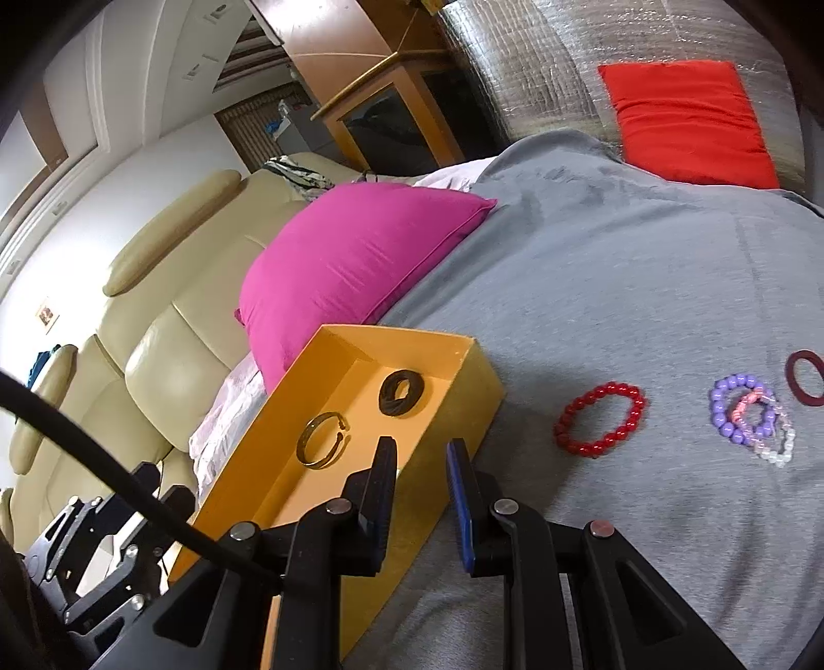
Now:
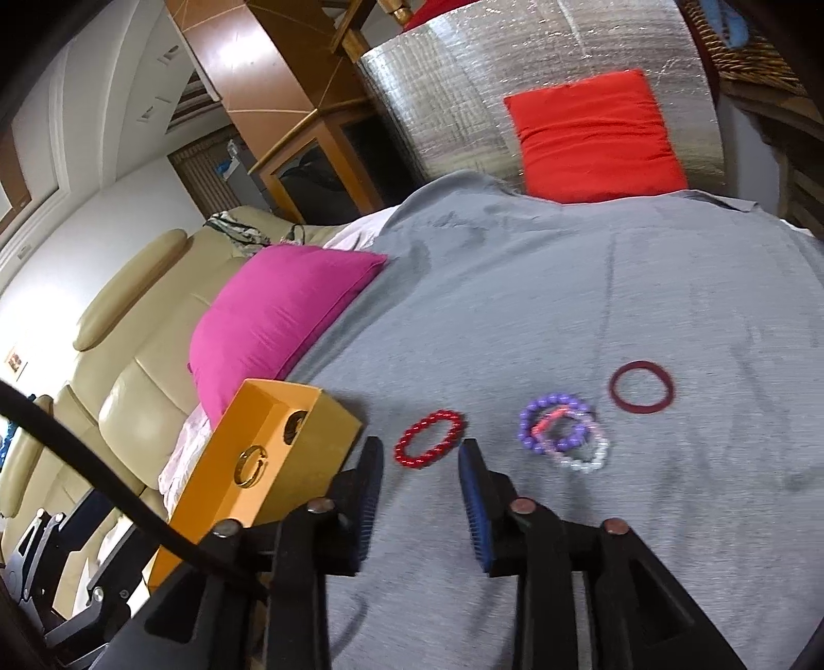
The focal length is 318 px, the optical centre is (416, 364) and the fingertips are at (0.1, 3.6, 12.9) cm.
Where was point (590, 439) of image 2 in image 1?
[777, 428]
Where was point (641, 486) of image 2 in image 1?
[818, 482]
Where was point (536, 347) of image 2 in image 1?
[710, 319]
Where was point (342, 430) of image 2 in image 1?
[487, 398]
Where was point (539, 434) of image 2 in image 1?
[741, 420]
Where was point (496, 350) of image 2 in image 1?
[664, 317]
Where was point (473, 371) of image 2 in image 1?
[641, 338]
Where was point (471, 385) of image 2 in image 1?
[643, 355]
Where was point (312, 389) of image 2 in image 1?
[455, 337]
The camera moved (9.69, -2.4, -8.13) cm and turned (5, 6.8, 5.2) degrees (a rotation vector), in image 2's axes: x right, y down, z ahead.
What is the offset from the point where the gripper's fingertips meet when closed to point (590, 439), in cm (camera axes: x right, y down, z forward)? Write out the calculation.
In image 1: (777, 428)
Lens distortion: too large to triangulate
Estimated depth ≈ 20.0 cm
Right of the camera ≈ 12.5 cm
Down from the camera ≈ 5.4 cm
From the fingertips = (right, down, depth) - fingertips = (12.5, 5.4, 20.0) - (0.1, 3.6, 12.9) = (12.4, 1.8, 7.1) cm
Between the fingers? no
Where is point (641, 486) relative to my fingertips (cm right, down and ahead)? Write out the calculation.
In image 1: (818, 482)
Lens distortion: too large to triangulate
Estimated depth ≈ 15.6 cm
Right of the camera ≈ 14.5 cm
Down from the camera ≈ 7.9 cm
From the fingertips = (right, down, depth) - fingertips = (14.5, 7.9, 15.6) - (0.1, 3.6, 12.9) = (14.4, 4.3, 2.7) cm
Between the fingers? no
